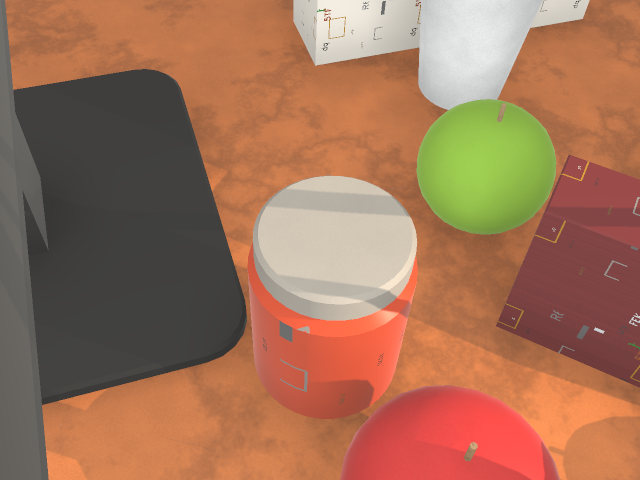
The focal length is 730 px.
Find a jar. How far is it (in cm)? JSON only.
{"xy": [330, 293], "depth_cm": 26.0}
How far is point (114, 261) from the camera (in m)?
0.374
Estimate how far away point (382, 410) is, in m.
0.276
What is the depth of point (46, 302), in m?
0.358
